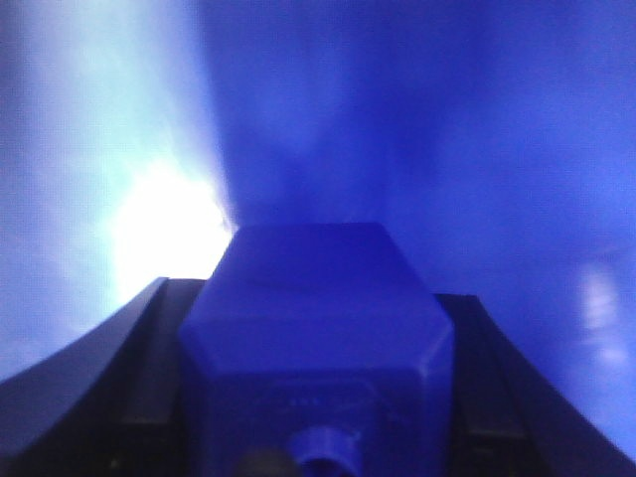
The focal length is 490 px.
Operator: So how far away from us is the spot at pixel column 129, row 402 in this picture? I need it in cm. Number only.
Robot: 7.7
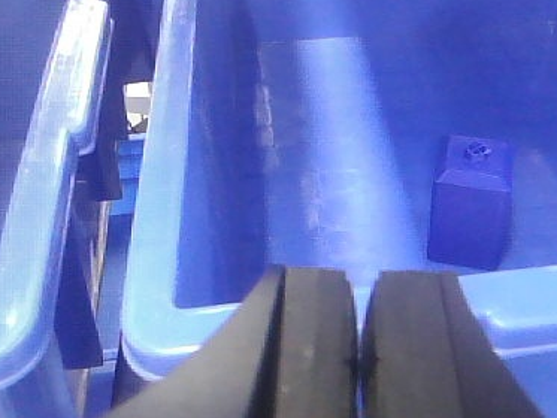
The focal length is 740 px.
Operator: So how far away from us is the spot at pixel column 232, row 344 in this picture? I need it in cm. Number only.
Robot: 9.5
